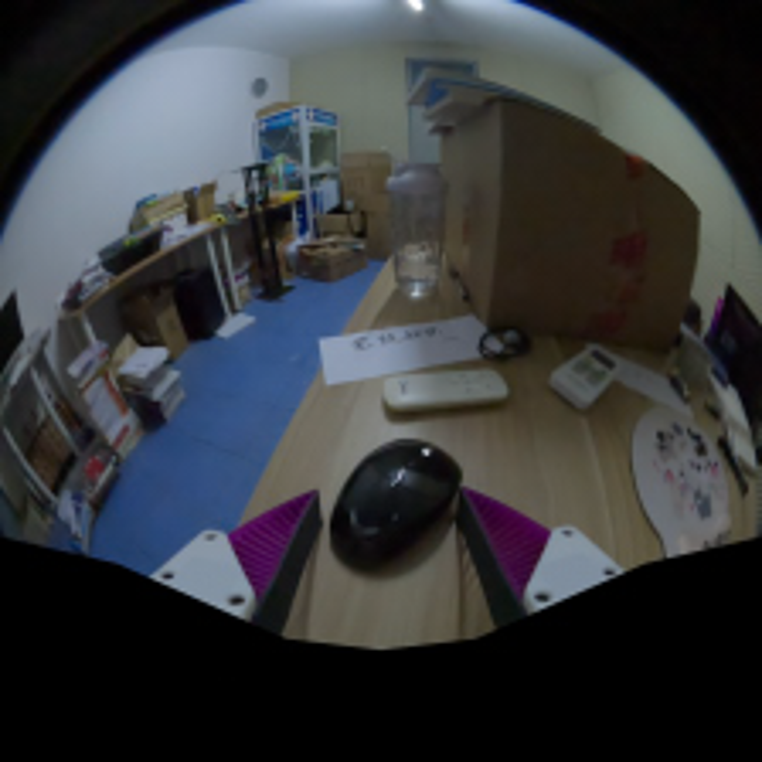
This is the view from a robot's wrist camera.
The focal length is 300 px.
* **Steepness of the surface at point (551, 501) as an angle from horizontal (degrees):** 0
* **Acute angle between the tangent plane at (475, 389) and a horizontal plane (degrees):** 2
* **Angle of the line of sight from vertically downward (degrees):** 50
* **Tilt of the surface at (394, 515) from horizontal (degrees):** 29
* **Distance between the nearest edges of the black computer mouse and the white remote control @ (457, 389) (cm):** 6.7
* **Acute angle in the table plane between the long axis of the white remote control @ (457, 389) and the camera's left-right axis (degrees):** 3
